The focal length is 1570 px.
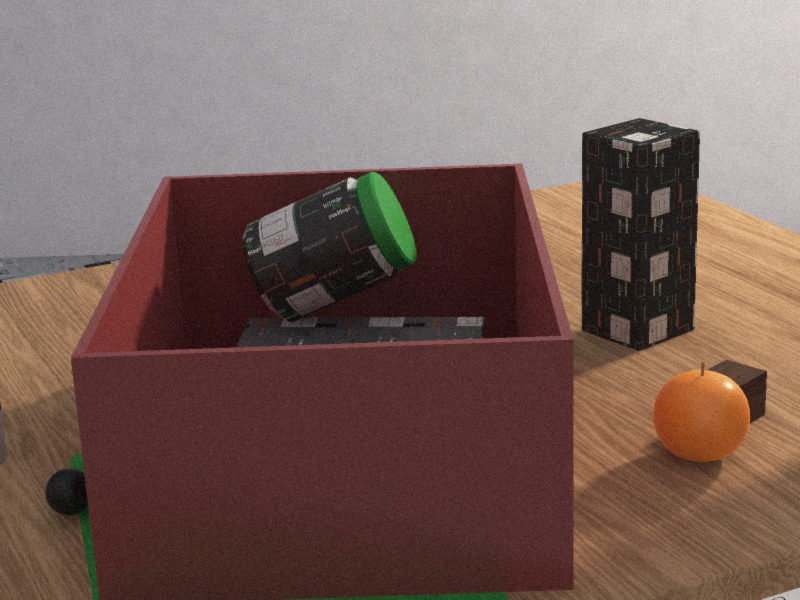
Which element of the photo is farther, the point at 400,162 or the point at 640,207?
the point at 400,162

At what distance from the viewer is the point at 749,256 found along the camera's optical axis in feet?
5.213

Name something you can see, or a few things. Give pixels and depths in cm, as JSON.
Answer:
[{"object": "ball", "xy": [67, 491], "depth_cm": 109.5}, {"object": "box", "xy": [639, 231], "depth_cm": 132.6}]

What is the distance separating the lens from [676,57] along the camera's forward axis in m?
3.717

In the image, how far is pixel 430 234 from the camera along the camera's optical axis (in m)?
1.324

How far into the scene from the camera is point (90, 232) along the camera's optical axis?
3.891m

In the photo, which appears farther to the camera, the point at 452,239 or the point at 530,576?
the point at 452,239

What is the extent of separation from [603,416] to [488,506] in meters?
0.289

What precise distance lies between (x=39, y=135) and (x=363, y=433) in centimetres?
301.6

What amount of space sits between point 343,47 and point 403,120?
8.92 inches

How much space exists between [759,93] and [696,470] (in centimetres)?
274.7

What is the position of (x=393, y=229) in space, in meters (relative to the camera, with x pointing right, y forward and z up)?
(-0.005, 1.207, 0.054)

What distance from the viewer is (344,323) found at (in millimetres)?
1252

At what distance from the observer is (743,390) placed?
1197 millimetres

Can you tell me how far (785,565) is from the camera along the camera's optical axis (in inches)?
40.43

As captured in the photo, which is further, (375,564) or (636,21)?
(636,21)

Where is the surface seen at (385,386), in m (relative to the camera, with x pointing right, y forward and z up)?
(-0.009, 0.944, -0.052)

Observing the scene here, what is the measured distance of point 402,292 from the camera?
1341 millimetres
